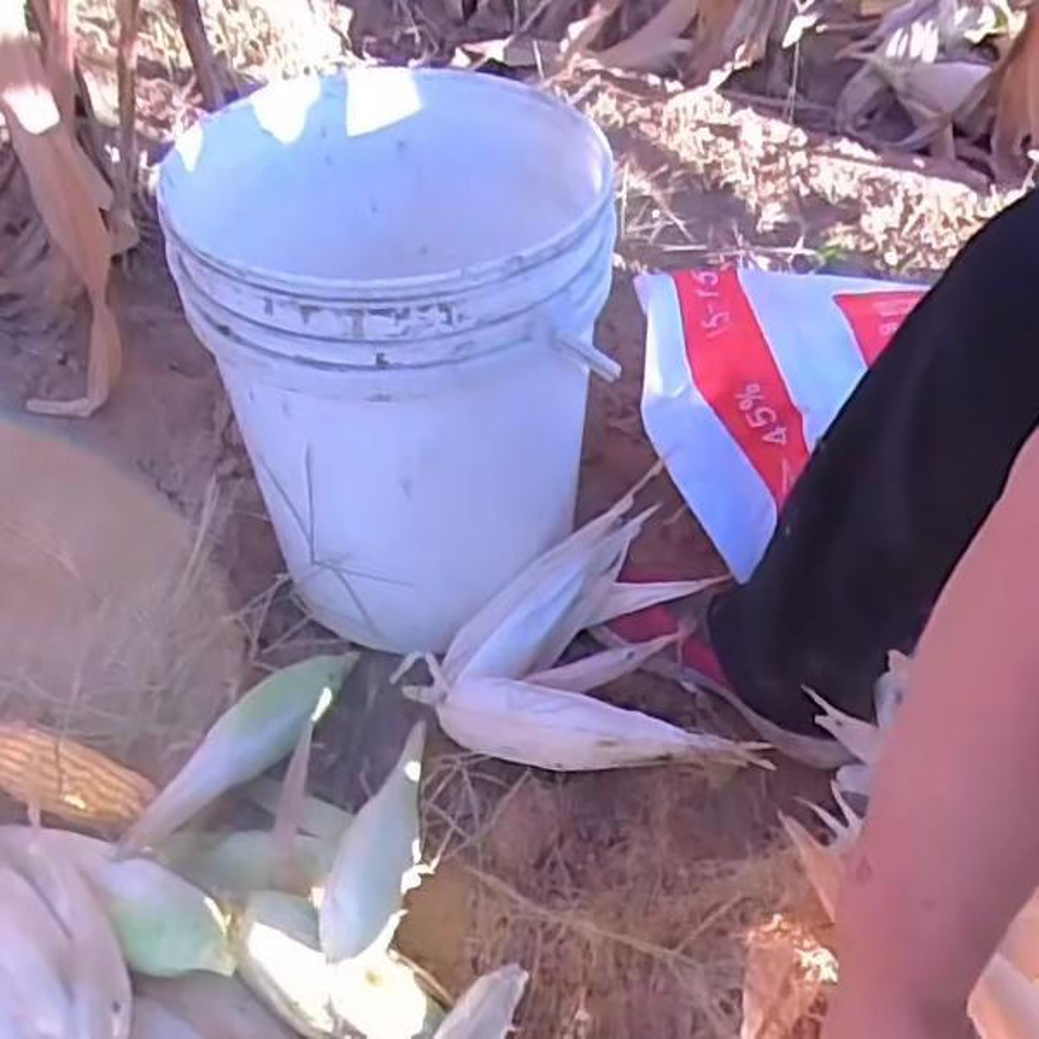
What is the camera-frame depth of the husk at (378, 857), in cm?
68.5
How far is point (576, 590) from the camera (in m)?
0.697
